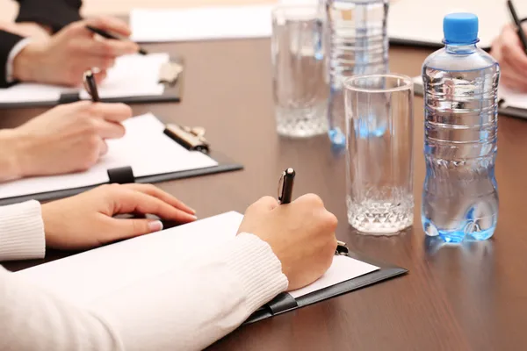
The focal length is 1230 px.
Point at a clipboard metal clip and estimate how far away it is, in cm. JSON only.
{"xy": [188, 137], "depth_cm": 140.9}
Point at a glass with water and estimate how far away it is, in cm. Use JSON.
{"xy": [379, 152], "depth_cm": 114.1}
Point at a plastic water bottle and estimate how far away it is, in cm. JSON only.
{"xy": [460, 136], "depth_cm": 113.2}
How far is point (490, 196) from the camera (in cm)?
112.0
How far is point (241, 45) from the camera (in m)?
1.900
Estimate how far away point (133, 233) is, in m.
1.157
